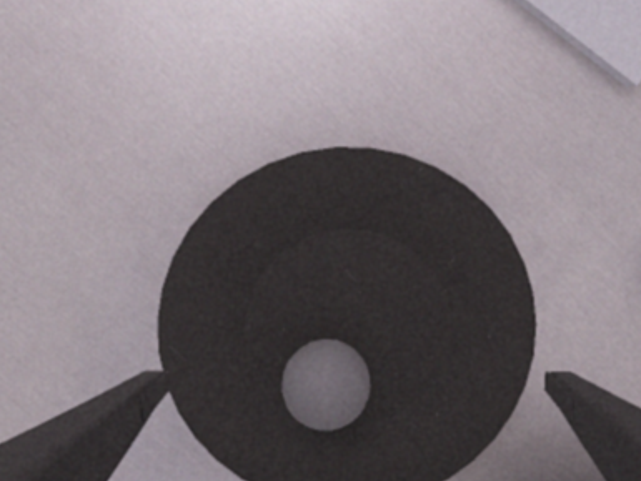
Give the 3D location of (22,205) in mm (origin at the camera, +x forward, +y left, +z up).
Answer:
(269, 140, 16)

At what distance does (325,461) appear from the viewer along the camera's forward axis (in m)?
0.276

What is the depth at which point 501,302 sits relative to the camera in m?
0.257

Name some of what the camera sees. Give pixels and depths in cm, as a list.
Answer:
- plate (358,285): 26.6 cm
- ball (325,385): 23.4 cm

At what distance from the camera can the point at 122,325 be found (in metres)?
0.278

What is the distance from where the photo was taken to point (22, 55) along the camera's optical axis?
0.256 m

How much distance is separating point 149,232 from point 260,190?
0.201 ft

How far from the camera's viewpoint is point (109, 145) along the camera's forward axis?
26.2 cm

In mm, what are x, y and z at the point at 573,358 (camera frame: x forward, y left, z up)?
(274, -131, -61)

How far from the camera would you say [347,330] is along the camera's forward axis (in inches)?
10.66

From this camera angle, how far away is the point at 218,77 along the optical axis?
0.837ft

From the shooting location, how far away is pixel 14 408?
287 millimetres
